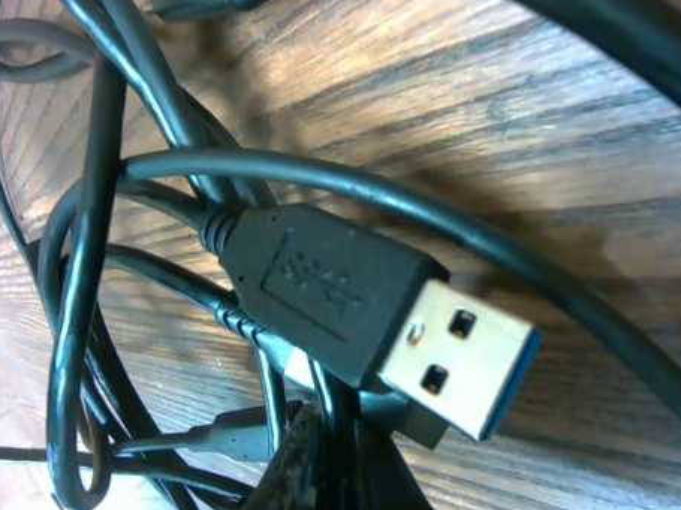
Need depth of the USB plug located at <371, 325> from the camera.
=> 6.3 centimeters.
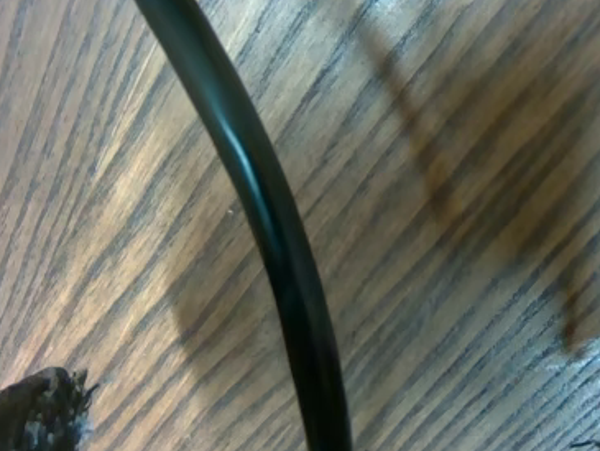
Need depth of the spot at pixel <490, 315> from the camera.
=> 11.0 centimeters.
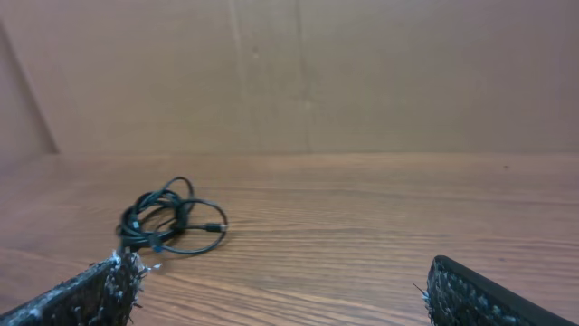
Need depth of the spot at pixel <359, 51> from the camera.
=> 54.2 centimeters.
